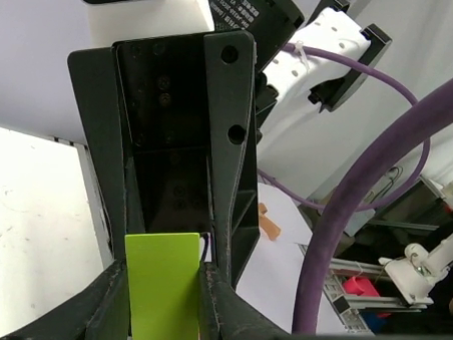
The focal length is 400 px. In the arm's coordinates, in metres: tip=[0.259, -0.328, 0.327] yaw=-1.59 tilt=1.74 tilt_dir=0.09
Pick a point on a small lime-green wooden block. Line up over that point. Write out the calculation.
Small lime-green wooden block: pixel (163, 312)
Where the gripper would land: below the image
Offset right in the image: about 0.004 m
Offset up in the image: about -0.016 m, ignoring height (the point only appears above the landing spot because of the viewpoint)
Image right, in the arm's axes = (cos(yaw), sin(yaw)) = (cos(-1.59), sin(-1.59)) = (-0.019, -1.000)
Image up, in the arm's axes = (-sin(yaw), cos(yaw)) = (1.000, -0.019)
Move = offset right * image right + offset up * image up = 0.004 * (-0.019, -1.000) + (-0.016) * (1.000, -0.019) = (-0.016, -0.004) m
Target = tip + move = (0.259, -0.328) + (-0.016, -0.004) = (0.243, -0.332) m
Distance to move = sqrt((-0.016)^2 + (-0.004)^2) = 0.016 m
Already lined up (within 0.02 m)? 0.016 < 0.02, so yes
